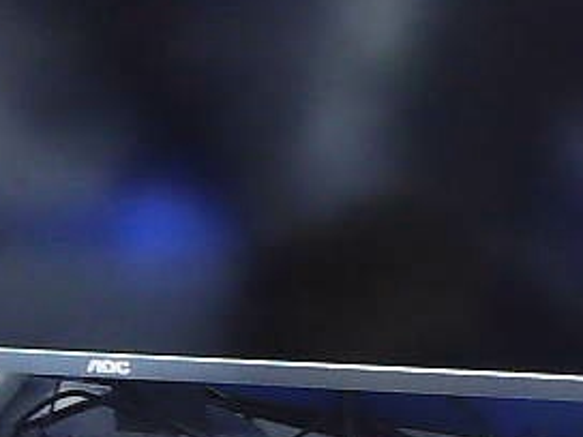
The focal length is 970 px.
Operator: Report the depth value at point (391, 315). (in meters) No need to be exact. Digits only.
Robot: 0.52
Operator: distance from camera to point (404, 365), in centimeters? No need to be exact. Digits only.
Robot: 53
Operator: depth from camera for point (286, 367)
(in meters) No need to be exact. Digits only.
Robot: 0.53
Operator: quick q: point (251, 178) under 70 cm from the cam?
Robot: yes
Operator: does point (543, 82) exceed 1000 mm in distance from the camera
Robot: no
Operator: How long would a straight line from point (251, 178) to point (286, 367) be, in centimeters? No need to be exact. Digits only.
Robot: 11
